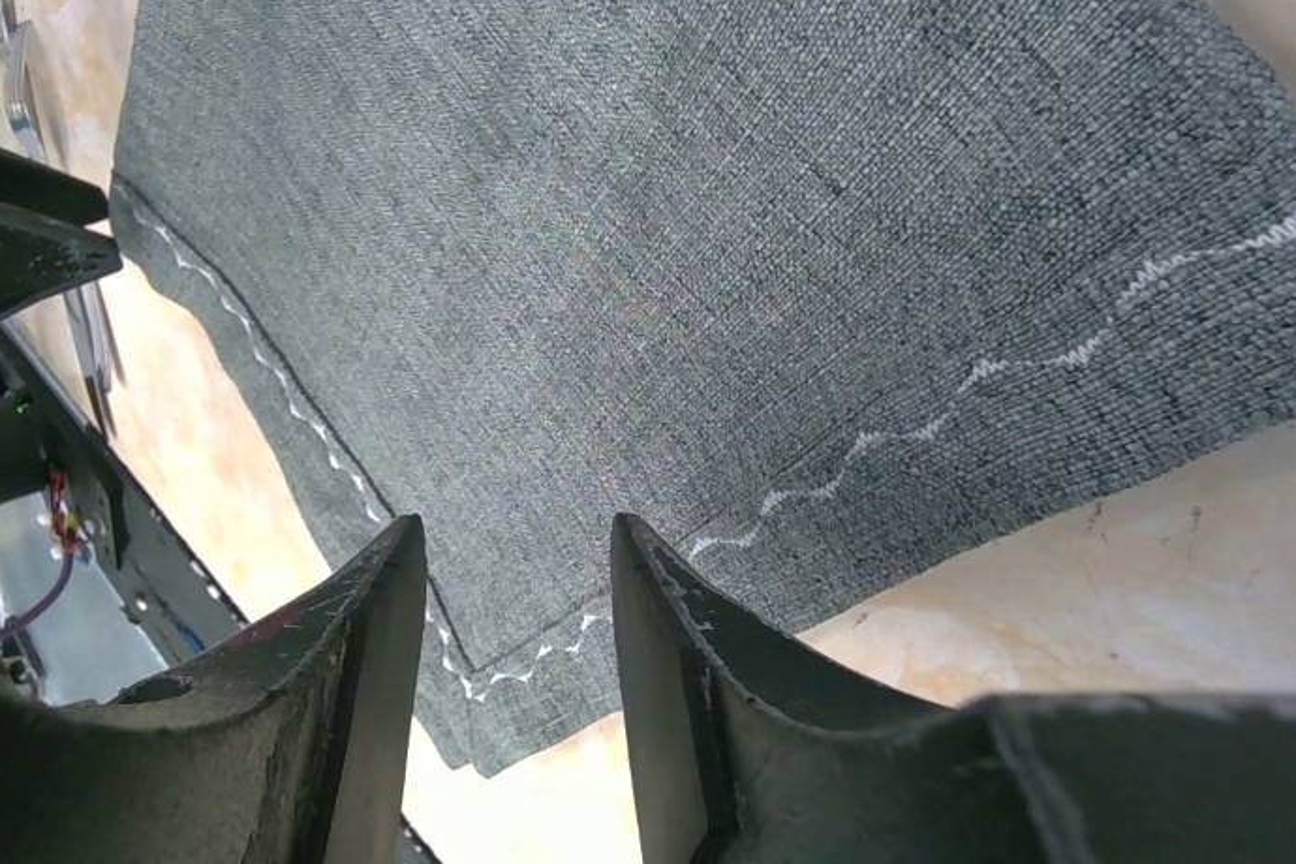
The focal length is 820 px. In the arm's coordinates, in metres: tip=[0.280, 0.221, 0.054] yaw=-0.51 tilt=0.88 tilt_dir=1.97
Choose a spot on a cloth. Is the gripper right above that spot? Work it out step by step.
Cloth: at (812, 262)
Where the gripper would land: (647, 464)
Gap right in the image ≈ 0.032 m
Gap up in the image ≈ 0.049 m
Image right, in the arm's axes = (cos(yaw), sin(yaw)) = (cos(-0.51), sin(-0.51)) = (0.873, -0.488)
Image up, in the arm's axes = (-sin(yaw), cos(yaw)) = (0.488, 0.873)
Move = gap right * image right + gap up * image up = 0.032 * (0.873, -0.488) + 0.049 * (0.488, 0.873) = (0.052, 0.027) m
New position = tip + move = (0.280, 0.221) + (0.052, 0.027) = (0.332, 0.248) m
Length of the move = sqrt(0.052^2 + 0.027^2) = 0.059 m
Lined up (within 0.02 m)? 0.059 >= 0.02, so no
